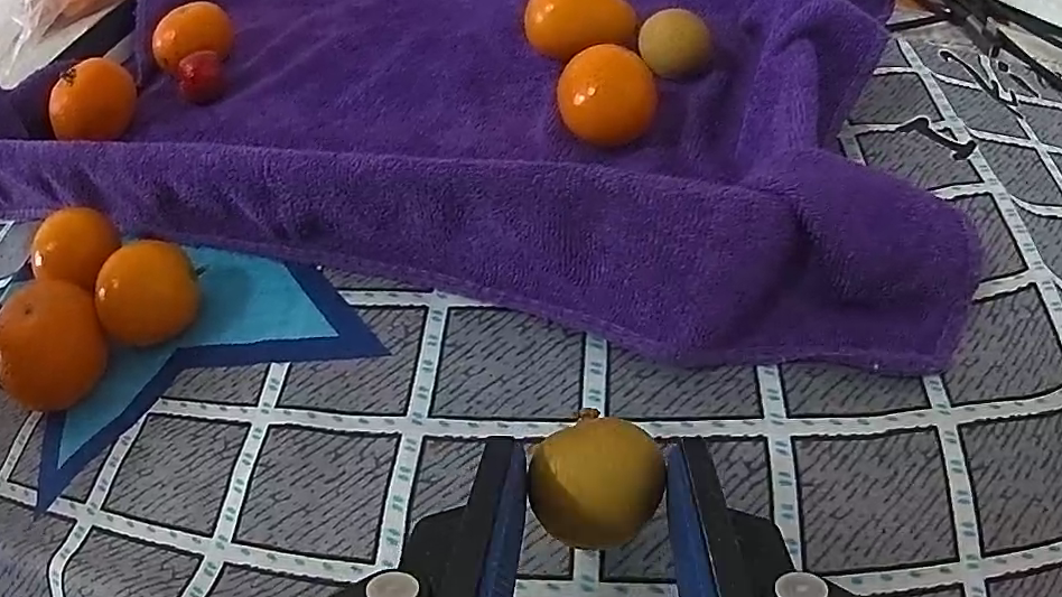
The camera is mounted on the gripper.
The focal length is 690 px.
Were the small red fruit at 199,74 exchanged with an item placed at the very middle of the picture, in which direction, right or left, would the item be carried?
Left
If the small red fruit at 199,74 is pushed straight away from the small yellow-brown fruit at 597,473, which way does the small red fruit at 199,74 slide in the image, right or left?
Left
A time-of-flight sensor at the camera times light round trips. Which gives the longer round trip: the small red fruit at 199,74 or the small yellow-brown fruit at 597,473?
The small red fruit
A gripper starting at the camera moves straight at a fixed speed. Which of the small red fruit at 199,74 or the small yellow-brown fruit at 597,473 takes more time to reach?
The small red fruit
